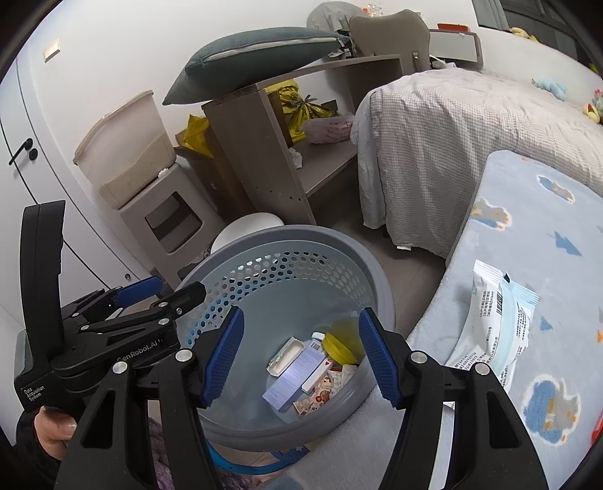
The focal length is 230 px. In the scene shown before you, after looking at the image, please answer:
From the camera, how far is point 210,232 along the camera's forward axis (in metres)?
0.819

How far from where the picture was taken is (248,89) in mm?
394

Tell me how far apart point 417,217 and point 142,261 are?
1205 mm

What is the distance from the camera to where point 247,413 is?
0.301 metres

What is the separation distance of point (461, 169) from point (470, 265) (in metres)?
0.334

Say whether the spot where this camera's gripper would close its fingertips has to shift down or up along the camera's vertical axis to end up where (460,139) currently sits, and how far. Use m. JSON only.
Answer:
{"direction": "up", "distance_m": 0.267}

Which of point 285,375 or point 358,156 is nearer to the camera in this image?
point 285,375

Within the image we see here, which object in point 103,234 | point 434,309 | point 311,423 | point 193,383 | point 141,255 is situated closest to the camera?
point 193,383

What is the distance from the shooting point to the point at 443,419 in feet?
0.352

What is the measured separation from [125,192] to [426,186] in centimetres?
90.3

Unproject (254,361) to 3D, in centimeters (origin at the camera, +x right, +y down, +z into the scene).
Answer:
(-9.2, 21.1, 40.8)

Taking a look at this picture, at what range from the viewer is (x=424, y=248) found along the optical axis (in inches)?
27.49

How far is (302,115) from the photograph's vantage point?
3.666 ft

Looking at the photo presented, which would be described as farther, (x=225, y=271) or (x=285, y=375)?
(x=285, y=375)

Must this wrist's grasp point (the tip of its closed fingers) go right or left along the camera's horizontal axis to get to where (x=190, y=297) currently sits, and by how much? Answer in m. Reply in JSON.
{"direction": "left", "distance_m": 0.086}

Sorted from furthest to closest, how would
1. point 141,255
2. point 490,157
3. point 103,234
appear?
point 141,255 > point 103,234 > point 490,157

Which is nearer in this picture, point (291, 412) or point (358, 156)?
point (291, 412)

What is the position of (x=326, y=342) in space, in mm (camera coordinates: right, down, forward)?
(43, 157, 385)

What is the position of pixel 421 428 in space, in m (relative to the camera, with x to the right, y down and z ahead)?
(0.033, 0.048, 0.043)

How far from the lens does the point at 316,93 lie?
129.0 cm

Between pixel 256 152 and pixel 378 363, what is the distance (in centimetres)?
60.1

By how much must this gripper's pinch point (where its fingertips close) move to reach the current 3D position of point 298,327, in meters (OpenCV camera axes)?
(-0.008, 0.106, 0.298)

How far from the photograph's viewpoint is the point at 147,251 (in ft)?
2.251

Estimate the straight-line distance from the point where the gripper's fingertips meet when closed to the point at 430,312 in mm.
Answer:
113

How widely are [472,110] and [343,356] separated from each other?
21.40 inches

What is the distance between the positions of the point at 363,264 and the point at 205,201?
0.705 metres

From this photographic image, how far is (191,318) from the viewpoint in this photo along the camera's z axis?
28.3cm
